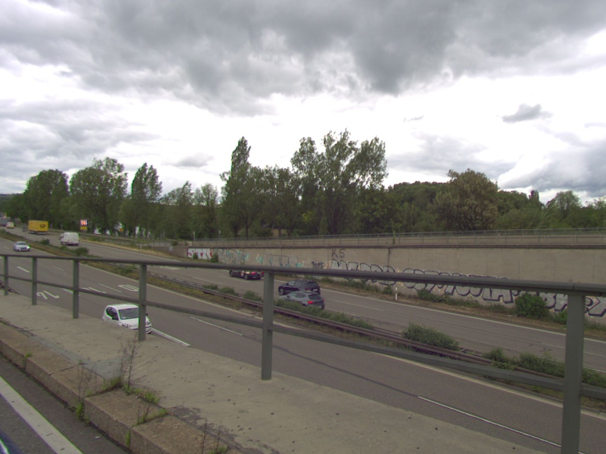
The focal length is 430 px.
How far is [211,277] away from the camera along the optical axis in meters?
51.0

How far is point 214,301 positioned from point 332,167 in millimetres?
32589

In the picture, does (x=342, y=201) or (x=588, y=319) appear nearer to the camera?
(x=588, y=319)

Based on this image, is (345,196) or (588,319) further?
(345,196)

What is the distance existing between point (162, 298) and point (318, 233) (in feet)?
136

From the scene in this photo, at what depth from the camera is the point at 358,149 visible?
6317 centimetres

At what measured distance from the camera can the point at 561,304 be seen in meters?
29.4

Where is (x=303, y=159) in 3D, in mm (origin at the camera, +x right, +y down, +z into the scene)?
(211, -10369, 67738)

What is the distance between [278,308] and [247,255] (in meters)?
28.7

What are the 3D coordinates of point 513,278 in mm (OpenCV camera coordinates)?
(16224, 3871, 31782)

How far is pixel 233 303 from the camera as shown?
33522 mm

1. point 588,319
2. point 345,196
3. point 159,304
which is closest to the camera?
point 588,319

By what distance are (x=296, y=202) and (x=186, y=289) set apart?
39.6m

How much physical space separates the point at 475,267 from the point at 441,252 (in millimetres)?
3267

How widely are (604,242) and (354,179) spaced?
36.1 metres

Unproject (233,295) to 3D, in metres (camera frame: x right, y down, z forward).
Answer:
(-5.36, 5.24, 34.20)

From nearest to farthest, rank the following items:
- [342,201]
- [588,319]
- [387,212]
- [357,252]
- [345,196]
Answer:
1. [588,319]
2. [357,252]
3. [387,212]
4. [342,201]
5. [345,196]

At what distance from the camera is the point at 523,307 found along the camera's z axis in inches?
1210

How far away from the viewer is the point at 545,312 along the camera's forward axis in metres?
29.7

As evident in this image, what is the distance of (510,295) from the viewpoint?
3200 cm

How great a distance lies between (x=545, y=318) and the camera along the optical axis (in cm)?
2960

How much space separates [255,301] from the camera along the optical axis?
31.5 metres

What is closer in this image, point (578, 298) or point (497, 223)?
point (578, 298)
